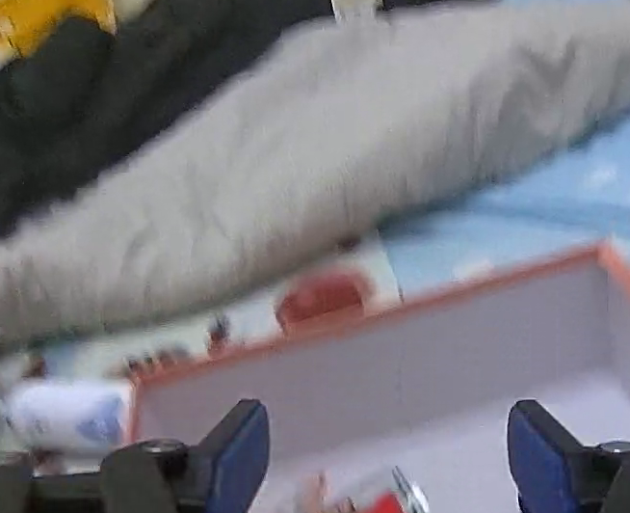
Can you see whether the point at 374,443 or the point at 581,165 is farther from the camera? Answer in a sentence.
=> That would be the point at 581,165.
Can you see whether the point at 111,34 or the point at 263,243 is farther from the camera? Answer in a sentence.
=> That would be the point at 111,34.
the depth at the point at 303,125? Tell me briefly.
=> Around 79.9 centimeters.
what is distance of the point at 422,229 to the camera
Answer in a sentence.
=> It's about 73.1 centimeters away.
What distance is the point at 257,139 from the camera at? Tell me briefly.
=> Roughly 81.0 centimeters.
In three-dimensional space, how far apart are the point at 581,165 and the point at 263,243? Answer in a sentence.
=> It's about 36.2 centimeters.
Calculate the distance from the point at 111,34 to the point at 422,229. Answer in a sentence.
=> I get 57.4 centimeters.
